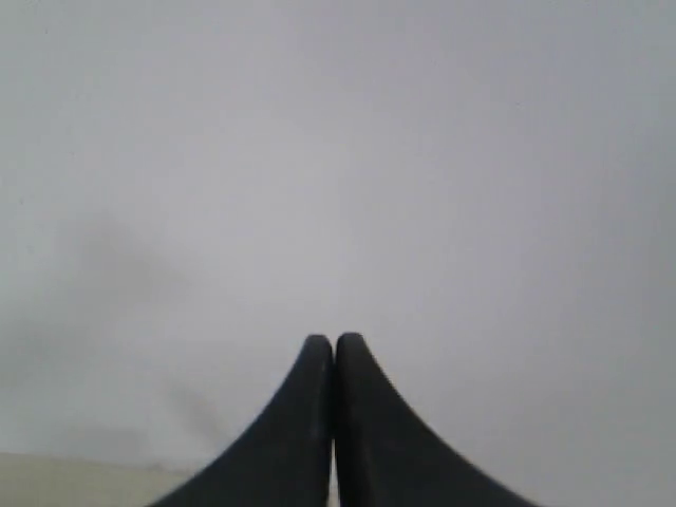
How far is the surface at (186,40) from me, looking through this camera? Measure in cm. about 61.0 cm
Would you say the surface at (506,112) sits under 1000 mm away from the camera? yep
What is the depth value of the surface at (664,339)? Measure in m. about 0.624 m
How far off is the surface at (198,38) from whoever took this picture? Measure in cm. about 60.9 cm
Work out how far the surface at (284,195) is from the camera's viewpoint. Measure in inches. about 24.7 in
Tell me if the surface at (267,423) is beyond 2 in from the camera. yep
